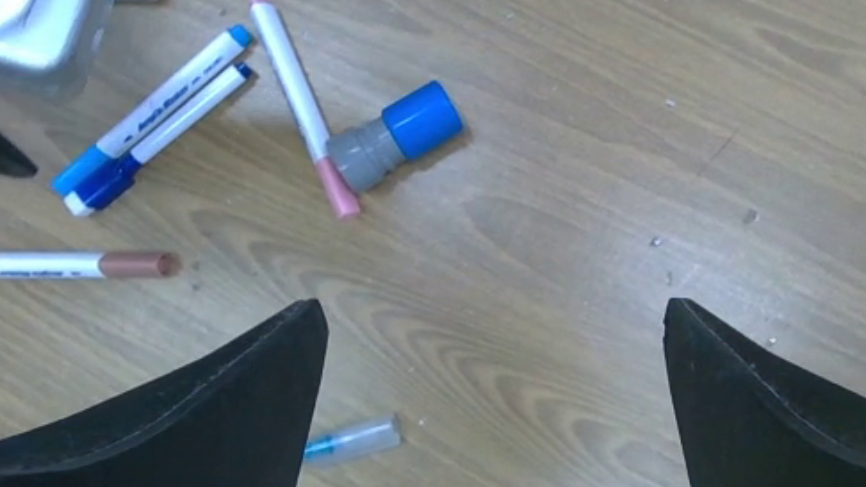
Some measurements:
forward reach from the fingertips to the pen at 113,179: 15.8 cm
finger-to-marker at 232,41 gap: 26.6 cm
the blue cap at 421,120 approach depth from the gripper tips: 16.3 cm
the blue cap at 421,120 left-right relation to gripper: left
